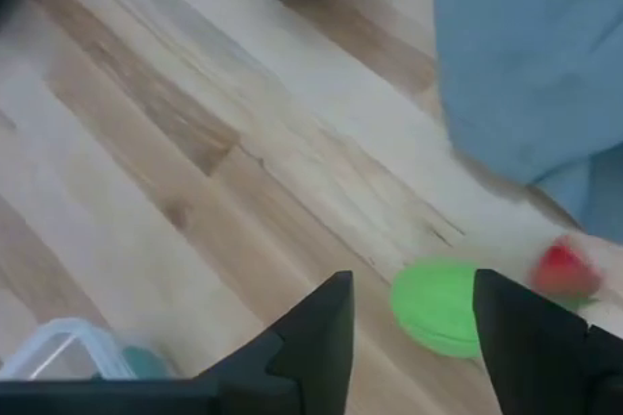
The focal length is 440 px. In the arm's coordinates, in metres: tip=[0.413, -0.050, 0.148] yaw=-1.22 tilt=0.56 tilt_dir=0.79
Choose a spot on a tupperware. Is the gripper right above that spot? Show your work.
Tupperware: pixel (61, 346)
Where the gripper would land: (454, 281)
Offset right in the image ≈ -0.234 m
Offset up in the image ≈ -0.039 m
Image right, in the arm's axes = (cos(yaw), sin(yaw)) = (cos(-1.22), sin(-1.22)) = (0.344, -0.939)
Image up, in the arm's axes = (-sin(yaw), cos(yaw)) = (0.939, 0.344)
Move = offset right × image right + offset up × image up = -0.234 × (0.344, -0.939) + (-0.039) × (0.939, 0.344) = (-0.117, 0.206) m
Goal = tip + move = (0.413, -0.050) + (-0.117, 0.206) = (0.296, 0.156) m
Length of the move = √((-0.117)² + 0.206²) = 0.237 m
Lined up (within 0.02 m)? 0.237 ≥ 0.02, so no
